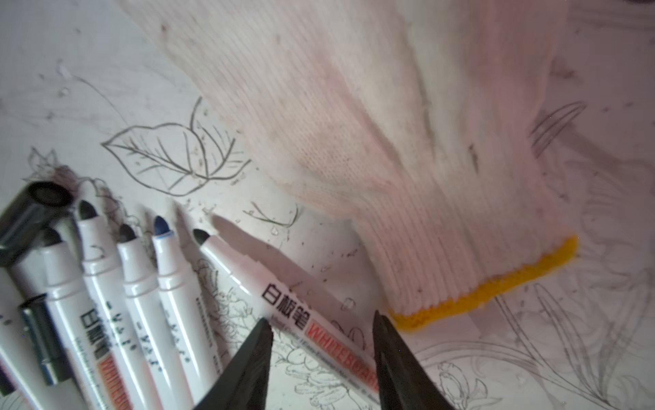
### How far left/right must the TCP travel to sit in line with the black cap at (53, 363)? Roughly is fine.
Just about 5 in left.

